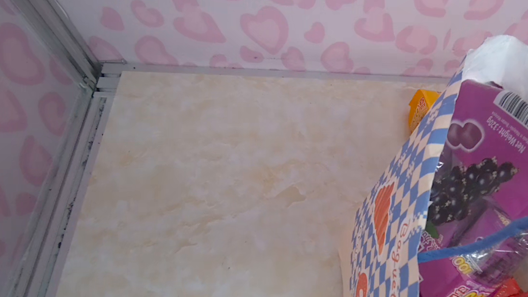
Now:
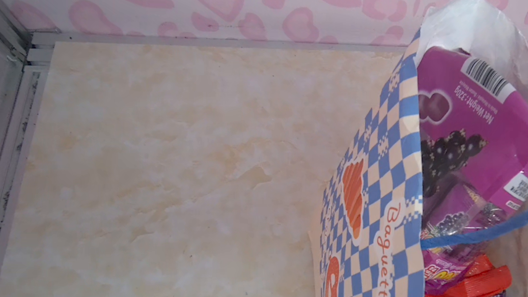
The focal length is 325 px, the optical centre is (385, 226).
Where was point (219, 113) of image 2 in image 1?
[260, 136]
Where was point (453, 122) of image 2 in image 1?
[486, 150]
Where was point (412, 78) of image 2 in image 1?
[451, 113]
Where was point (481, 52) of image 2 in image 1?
[513, 86]
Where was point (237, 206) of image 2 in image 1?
[272, 223]
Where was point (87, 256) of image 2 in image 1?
[136, 263]
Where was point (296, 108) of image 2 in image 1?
[331, 133]
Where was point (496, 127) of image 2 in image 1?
[527, 156]
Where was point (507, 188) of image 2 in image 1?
out of view
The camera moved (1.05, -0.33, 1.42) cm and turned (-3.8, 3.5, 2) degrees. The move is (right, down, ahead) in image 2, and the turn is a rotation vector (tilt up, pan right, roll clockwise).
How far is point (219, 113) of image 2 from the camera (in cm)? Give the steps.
Match in image 1: (260, 136)
Lens distortion: small, but non-square pixels can throw off triangulation
Estimated depth ≈ 46.6 cm
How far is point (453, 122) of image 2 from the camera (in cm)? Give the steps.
Match in image 1: (486, 150)
Lens distortion: small, but non-square pixels can throw off triangulation
Estimated depth ≈ 22.8 cm
